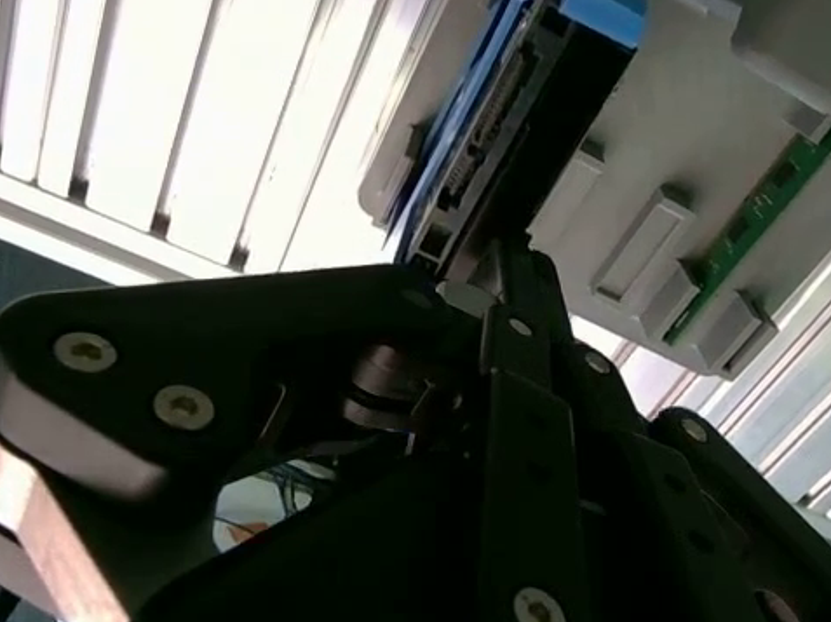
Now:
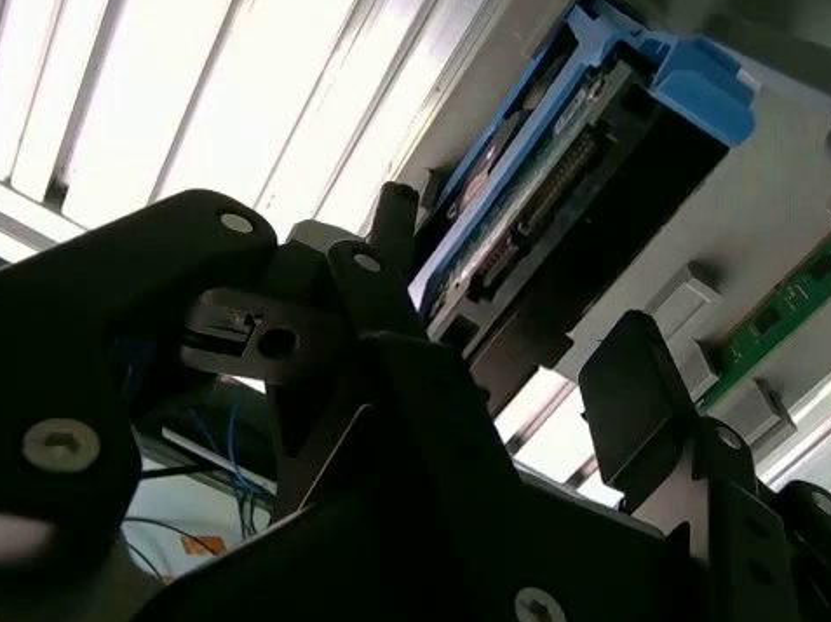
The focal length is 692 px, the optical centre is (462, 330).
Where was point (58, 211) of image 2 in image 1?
[82, 204]
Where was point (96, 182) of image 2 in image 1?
[115, 176]
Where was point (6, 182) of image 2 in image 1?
[33, 182]
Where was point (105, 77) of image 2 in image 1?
[110, 77]
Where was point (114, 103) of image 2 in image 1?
[121, 100]
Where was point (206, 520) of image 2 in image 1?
[252, 508]
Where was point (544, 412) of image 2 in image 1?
hidden
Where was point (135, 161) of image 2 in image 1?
[145, 151]
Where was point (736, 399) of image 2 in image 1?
[720, 309]
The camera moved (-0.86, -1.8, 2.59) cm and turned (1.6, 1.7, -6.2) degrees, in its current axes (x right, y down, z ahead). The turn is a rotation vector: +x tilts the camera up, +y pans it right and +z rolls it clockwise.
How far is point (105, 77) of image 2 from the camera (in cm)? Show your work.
Match in image 1: (110, 77)
Lens distortion: small
Corrected for the turn = (110, 77) rotated by (-1.6, -1.7, 6.2) degrees = (116, 57)
Parallax in y = 57 - 77 = -20 px
Pixels from centre = 57 - 330 = -273 px
Depth = (focal length · move down - pixels from centre · move ahead) / parallax = (692 · (-1.8) - (-273) · 2.59) / (-20) = (-1245.6 - (-707.07)) / (-20) = -538.53 / (-20) = 26.9 cm
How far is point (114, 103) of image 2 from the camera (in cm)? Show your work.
Match in image 1: (121, 100)
Lens distortion: small
Corrected for the turn = (121, 100) rotated by (-1.6, -1.7, 6.2) degrees = (125, 81)
Parallax in y = 81 - 103 = -22 px
Pixels from centre = 81 - 330 = -249 px
Depth = (focal length · move down - pixels from centre · move ahead) / parallax = (692 · (-1.8) - (-249) · 2.59) / (-22) = (-1245.6 - (-644.91)) / (-22) = -600.69 / (-22) = 27.3 cm
